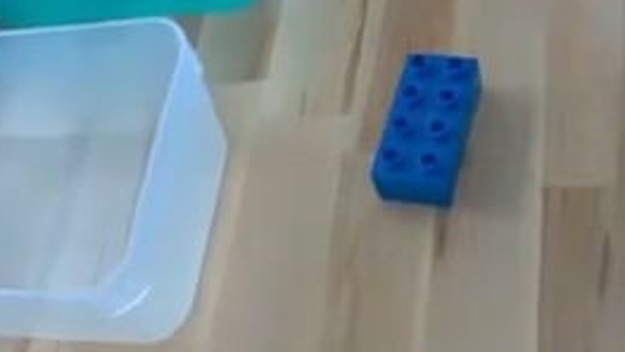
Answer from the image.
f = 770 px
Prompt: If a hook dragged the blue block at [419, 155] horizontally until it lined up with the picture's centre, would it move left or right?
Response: left

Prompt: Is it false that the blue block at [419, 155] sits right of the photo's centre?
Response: no

